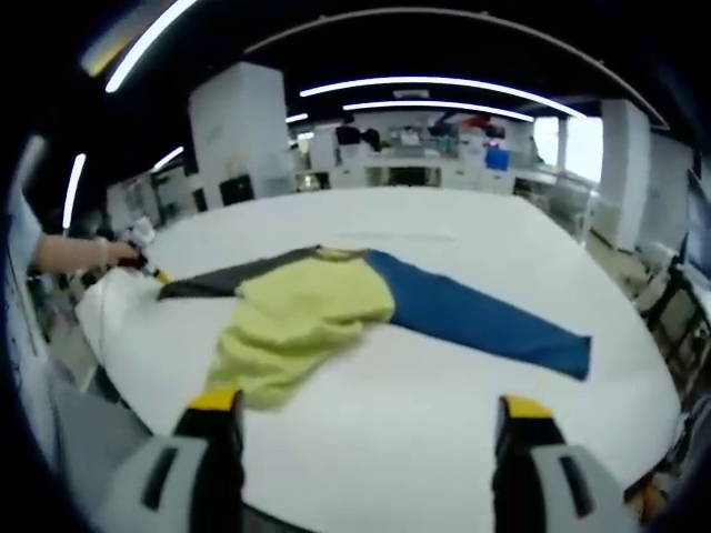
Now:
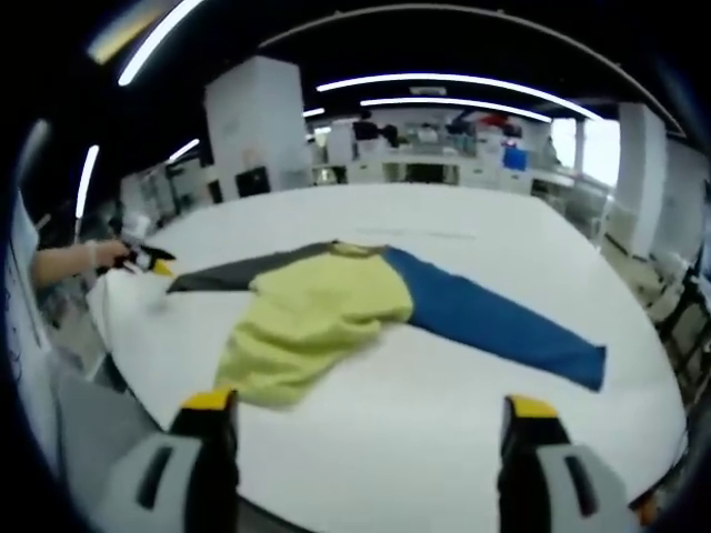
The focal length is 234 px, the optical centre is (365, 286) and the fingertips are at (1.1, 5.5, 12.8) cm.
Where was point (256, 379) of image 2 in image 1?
[245, 381]
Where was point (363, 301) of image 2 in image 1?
[346, 303]
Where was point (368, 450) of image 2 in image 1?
[355, 447]
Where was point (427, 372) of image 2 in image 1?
[410, 369]
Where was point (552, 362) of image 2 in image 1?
[536, 354]
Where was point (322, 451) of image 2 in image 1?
[310, 450]
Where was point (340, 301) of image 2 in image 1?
[323, 304]
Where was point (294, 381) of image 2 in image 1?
[281, 382]
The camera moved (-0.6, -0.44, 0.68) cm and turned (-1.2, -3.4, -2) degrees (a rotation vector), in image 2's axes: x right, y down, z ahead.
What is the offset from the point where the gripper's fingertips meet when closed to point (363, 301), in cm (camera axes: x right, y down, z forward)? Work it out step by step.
Match in image 1: (346, 303)
Lens distortion: small
With the camera's turn undone = (346, 303) rotated by (1.2, 3.4, 2) degrees = (359, 298)
Shift in x = 359 − 363 = -4 px, too small to triangulate
Estimated depth ≈ 33.7 cm
Right of the camera = (x − centre x) × depth / focal length = (363 − 365) × 33.7 / 234 = -0.3 cm
Down from the camera = (y − centre y) × depth / focal length = (301 − 286) × 33.7 / 234 = 2.2 cm
Offset = (right, down, depth) − fingertips = (-0.3, 2.2, 33.7) − (1.1, 5.5, 12.8) = (-1.4, -3.3, 20.9) cm
Is that point where the fingertips would close? no
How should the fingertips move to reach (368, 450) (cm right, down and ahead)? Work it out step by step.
Match in image 1: (355, 447)
Lens distortion: too large to triangulate
Estimated depth ≈ 17.9 cm
Right of the camera ≈ 0.3 cm
Down from the camera ≈ 15.3 cm
Offset = (right, down, depth) − fingertips = (0.3, 15.3, 17.9) − (1.1, 5.5, 12.8) = (-0.8, 9.8, 5.1) cm
Is that point where the fingertips would close? no
